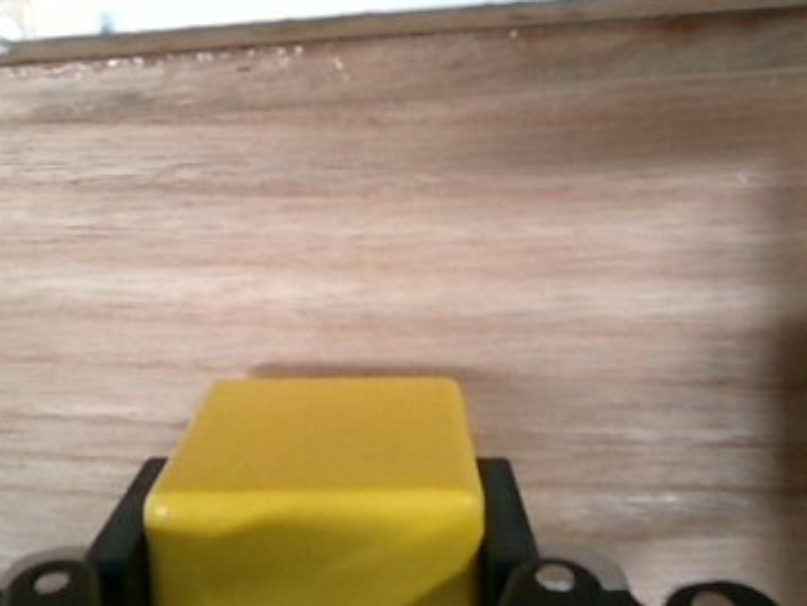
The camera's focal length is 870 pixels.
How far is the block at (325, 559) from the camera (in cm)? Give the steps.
Actual span ≈ 4.7 cm
Edges: (148, 559), (481, 559)
Span in pixels = 481 − 148 = 333 px
Distance from the camera = focal length × actual span ÷ span in pixels = 870 × 4.7 ÷ 333 = 12.3 cm
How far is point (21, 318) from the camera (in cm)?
18.3
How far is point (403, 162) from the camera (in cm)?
17.2
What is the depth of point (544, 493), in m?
0.178
